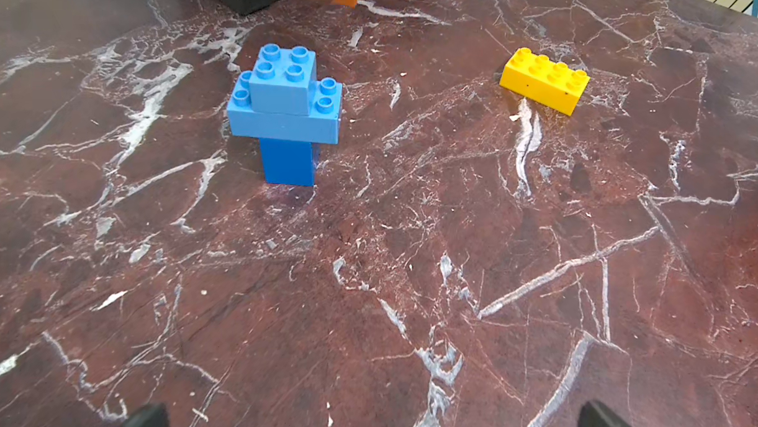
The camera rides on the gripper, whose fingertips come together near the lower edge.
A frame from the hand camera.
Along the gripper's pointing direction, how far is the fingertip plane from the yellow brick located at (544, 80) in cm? about 27.8 cm
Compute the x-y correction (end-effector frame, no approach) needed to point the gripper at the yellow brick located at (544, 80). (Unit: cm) 14.4 cm right and 0.1 cm up
